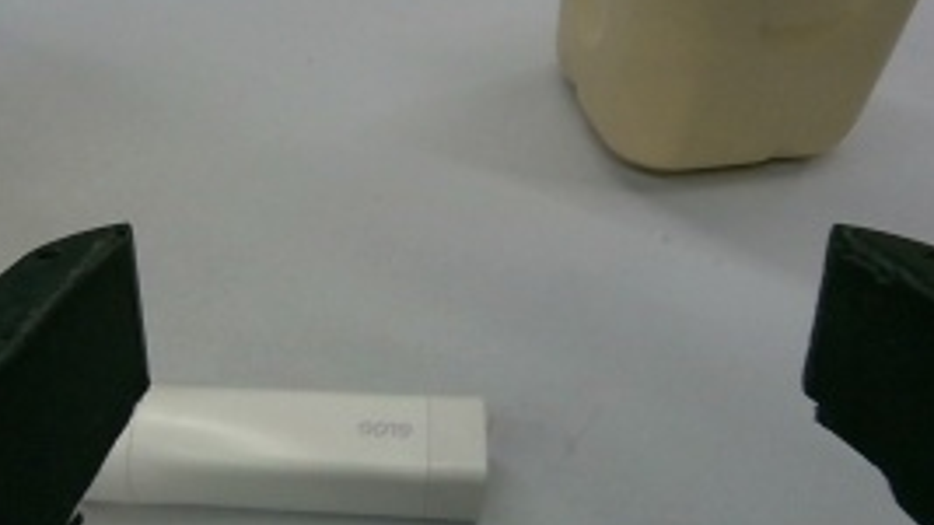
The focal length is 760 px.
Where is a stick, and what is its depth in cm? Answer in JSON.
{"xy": [302, 456], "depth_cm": 14.6}
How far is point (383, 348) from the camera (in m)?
0.19
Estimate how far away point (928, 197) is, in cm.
22.9
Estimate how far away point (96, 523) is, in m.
0.16
